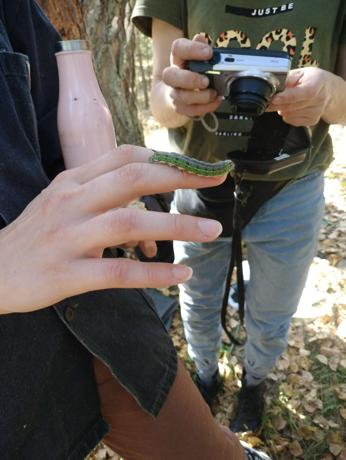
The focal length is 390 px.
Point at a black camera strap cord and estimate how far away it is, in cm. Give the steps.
Position in the image: (236, 257)
Endpoints: (232, 340), (240, 170)
Apparent size = sqrt((240 - 232)^2 + (340 - 170)^2) = 170 px
Actual size: about 30.7 cm
Depth = focal length * actual size / apparent size = 390 * 30.7 / 170 = 70.4 cm
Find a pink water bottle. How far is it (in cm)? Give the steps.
Position in the image: (81, 106)
Endpoints: (72, 40), (88, 160)
Apparent size = sqrt((88 - 72)^2 + (160 - 40)^2) = 121 px
Actual size: about 15.8 cm
Depth = focal length * actual size / apparent size = 390 * 15.8 / 121 = 50.9 cm
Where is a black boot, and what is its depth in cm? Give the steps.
Position in the image: (249, 406)
Endpoints: (243, 431), (244, 369)
Apparent size = sqrt((244 - 243)^2 + (431 - 369)^2) = 62 px
Actual size: about 14.8 cm
Depth = focal length * actual size / apparent size = 390 * 14.8 / 62 = 93.1 cm
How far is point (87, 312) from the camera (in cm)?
48.9
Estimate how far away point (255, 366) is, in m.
0.873
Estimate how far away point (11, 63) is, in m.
0.477
